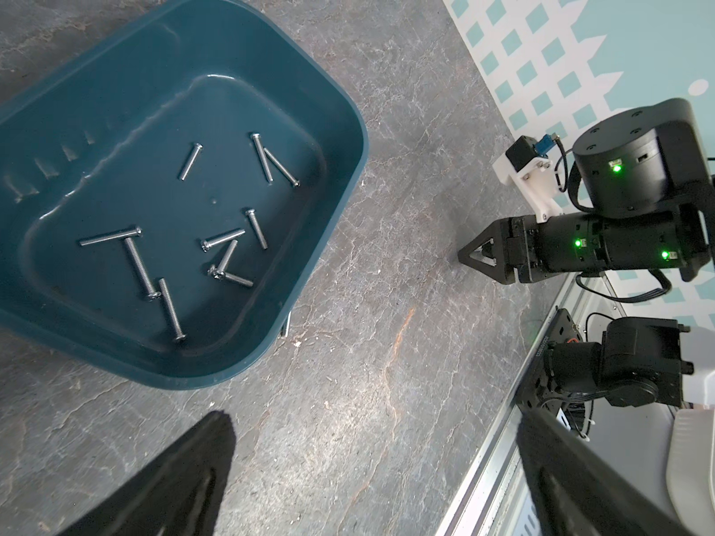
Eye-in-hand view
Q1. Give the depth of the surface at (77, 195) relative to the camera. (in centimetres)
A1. 20.3 centimetres

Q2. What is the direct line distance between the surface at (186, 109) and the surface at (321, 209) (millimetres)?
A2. 133 millimetres

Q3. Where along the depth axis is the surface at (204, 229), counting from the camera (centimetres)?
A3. 23.8 centimetres

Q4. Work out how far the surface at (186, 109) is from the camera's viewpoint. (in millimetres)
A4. 249 millimetres

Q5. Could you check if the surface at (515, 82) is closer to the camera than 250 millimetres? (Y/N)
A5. N

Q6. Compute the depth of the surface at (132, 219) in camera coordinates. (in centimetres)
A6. 21.6 centimetres

